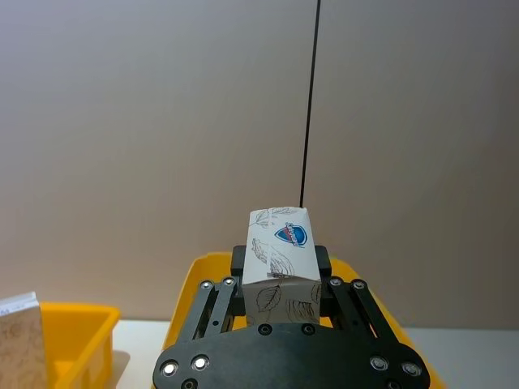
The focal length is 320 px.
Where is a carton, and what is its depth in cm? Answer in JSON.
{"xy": [281, 279], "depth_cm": 14.5}
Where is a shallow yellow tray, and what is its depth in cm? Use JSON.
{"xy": [213, 267], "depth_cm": 42.3}
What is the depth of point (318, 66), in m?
0.400
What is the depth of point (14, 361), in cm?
30.3
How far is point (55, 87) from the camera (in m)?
0.390
